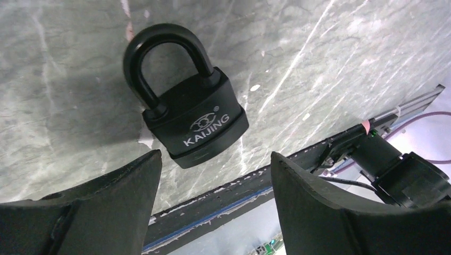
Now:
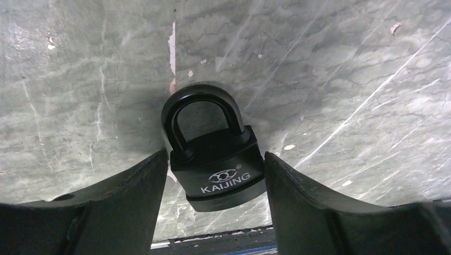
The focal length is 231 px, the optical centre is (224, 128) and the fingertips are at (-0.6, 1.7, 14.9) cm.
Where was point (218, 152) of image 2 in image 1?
[193, 98]
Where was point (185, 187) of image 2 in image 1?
[167, 145]
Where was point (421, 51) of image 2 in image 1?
out of view
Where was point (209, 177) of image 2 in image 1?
[190, 126]
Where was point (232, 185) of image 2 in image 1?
[214, 131]
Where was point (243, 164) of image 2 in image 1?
[220, 105]
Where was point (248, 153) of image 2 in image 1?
[223, 92]
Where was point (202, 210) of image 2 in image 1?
[187, 165]
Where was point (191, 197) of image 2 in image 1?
[175, 155]
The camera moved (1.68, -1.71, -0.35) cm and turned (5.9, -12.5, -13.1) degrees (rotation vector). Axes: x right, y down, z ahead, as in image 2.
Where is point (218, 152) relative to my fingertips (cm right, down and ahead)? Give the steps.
Same point in image 1: (193, 98)
Lens distortion: small
Corrected for the turn = (193, 98) rotated by (-5.9, 12.5, 13.1) degrees = (248, 121)
Parallax in y = 121 - 152 = -31 px
Pixels from centre = 121 - 128 = -7 px
Depth = (focal length * move down - pixels from centre * move ahead) / parallax = (231 * (-1.71) - (-7) * (-0.35)) / (-31) = (-395.01 - 2.45) / (-31) = -397.46 / (-31) = 12.8 cm
Right of the camera = (x - centre x) * depth / focal length = (218 - 224) * 12.8 / 231 = -0.3 cm
Down from the camera = (y - centre y) * depth / focal length = (152 - 128) * 12.8 / 231 = 1.3 cm
Offset = (right, down, depth) - fingertips = (-0.3, 1.3, 12.8) - (-0.6, 1.7, 14.9) = (0.3, -0.4, -2.1) cm
If I closed now, would that point be between the fingertips? no
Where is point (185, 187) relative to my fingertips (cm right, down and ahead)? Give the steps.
Same point in image 1: (167, 145)
Lens distortion: small
Corrected for the turn = (167, 145) rotated by (-5.9, 12.5, 13.1) degrees = (213, 161)
Parallax in x = 213 - 185 = 28 px
Pixels from centre = 213 - 224 = -11 px
Depth = (focal length * move right - pixels from centre * move ahead) / parallax = (231 * 1.68 - (-11) * (-0.35)) / 28 = (388.08 - 3.85) / 28 = 384.23 / 28 = 13.7 cm
Right of the camera = (x - centre x) * depth / focal length = (185 - 224) * 13.7 / 231 = -2.3 cm
Down from the camera = (y - centre y) * depth / focal length = (187 - 128) * 13.7 / 231 = 3.5 cm
Offset = (right, down, depth) - fingertips = (-2.3, 3.5, 13.7) - (-0.6, 1.7, 14.9) = (-1.7, 1.8, -1.2) cm
If I closed now, would that point be between the fingertips? yes
